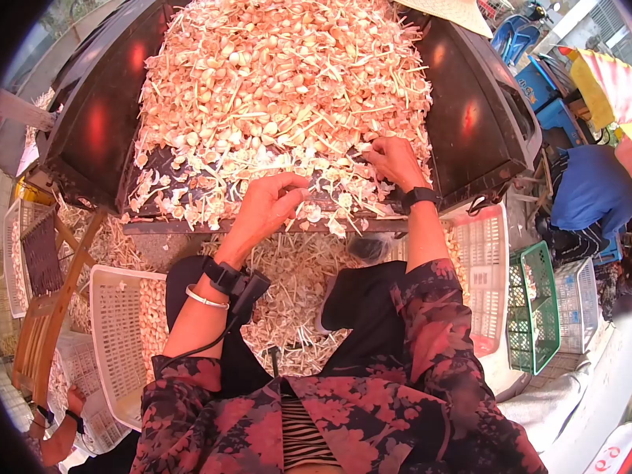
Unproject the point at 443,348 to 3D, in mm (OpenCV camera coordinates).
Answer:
(147, 132, 236)

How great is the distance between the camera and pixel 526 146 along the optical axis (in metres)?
0.23

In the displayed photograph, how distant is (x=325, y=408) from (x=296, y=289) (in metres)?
0.49

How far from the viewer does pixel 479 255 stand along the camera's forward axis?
0.68 metres

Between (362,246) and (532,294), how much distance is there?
0.94m

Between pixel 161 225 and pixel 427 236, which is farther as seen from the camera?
pixel 161 225

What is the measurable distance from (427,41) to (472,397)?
0.65 m

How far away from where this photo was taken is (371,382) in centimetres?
24.3

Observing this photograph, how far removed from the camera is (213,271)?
285mm

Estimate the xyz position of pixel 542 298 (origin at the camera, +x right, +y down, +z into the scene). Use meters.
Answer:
(1.079, 0.298, 0.764)

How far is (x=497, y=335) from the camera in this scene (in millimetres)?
536

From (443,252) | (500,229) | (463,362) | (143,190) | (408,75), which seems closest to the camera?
(463,362)

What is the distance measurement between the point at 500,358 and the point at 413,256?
0.94 metres

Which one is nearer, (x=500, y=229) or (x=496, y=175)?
(x=496, y=175)

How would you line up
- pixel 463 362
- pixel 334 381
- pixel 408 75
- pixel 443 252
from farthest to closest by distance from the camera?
pixel 408 75
pixel 443 252
pixel 334 381
pixel 463 362

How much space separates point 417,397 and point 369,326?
0.616 ft

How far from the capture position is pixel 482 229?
0.67m

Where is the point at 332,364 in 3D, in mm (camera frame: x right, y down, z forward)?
(26, 224, 390)

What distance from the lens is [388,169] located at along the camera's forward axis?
36.1cm

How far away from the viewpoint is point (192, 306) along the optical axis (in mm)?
275

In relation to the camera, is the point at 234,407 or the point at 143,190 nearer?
the point at 234,407

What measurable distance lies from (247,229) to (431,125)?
1.367ft

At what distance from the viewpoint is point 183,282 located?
0.992 feet
